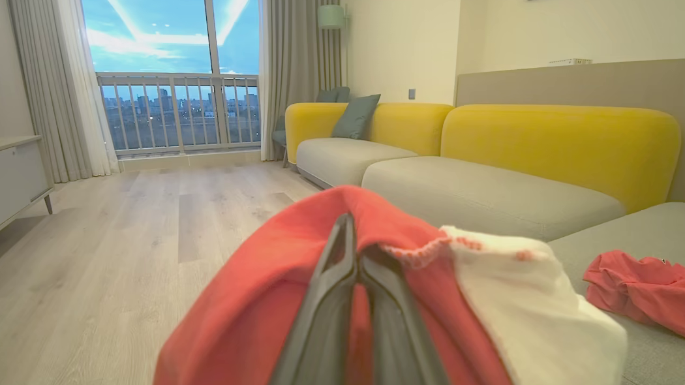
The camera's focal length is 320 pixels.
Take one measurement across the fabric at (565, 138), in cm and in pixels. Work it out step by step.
Actual size ≈ 113.9 cm
Edge pixels: (461, 106), (674, 171)
Apparent size = √((674 - 461)² + (171 - 106)²) = 223 px
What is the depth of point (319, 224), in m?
0.126
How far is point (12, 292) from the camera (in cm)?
117.6
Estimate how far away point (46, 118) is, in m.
2.608
